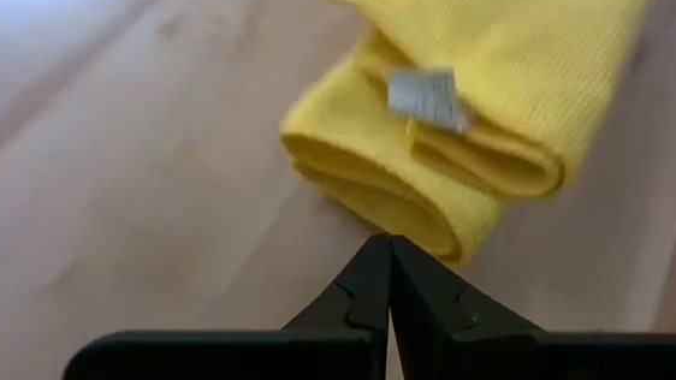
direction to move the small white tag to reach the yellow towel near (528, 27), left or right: right
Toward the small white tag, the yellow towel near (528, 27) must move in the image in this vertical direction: down.
